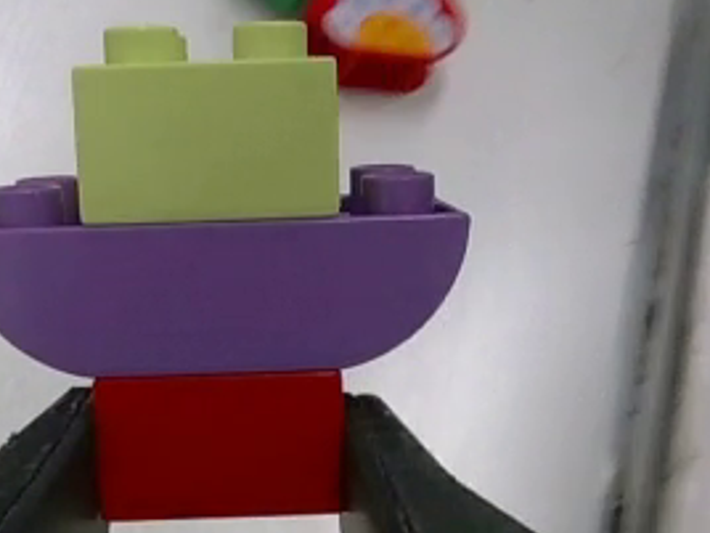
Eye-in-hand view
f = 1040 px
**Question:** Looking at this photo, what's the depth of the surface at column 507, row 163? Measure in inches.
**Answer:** 18.1in

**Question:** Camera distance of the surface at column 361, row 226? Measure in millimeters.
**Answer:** 128mm

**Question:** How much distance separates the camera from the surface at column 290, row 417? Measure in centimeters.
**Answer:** 13.3cm

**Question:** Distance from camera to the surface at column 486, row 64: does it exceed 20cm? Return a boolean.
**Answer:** true

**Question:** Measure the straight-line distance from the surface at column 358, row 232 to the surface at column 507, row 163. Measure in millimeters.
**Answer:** 339mm

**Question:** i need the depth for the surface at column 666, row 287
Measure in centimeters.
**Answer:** 47.2cm

